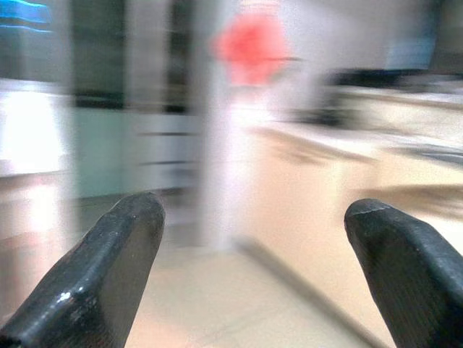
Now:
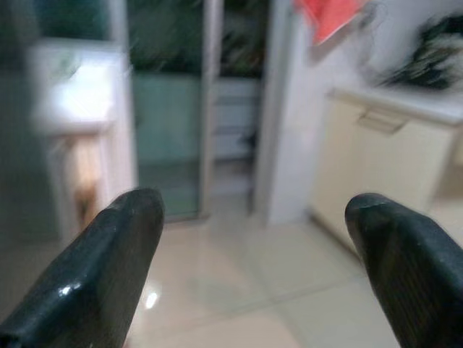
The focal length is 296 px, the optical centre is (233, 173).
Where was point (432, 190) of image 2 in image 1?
hidden
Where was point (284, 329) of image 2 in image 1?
out of view
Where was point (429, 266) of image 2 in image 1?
on the gripper
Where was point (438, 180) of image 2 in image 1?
hidden
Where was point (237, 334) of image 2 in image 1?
out of view
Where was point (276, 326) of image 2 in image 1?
out of view
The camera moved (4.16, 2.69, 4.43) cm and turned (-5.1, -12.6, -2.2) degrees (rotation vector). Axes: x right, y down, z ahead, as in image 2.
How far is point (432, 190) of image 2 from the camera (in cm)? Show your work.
Same point in image 1: hidden, so can't triangulate
Estimated depth ≈ 96.3 cm
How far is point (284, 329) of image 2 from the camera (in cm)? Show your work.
Same point in image 1: out of view, so can't triangulate
Estimated depth ≈ 98.5 cm
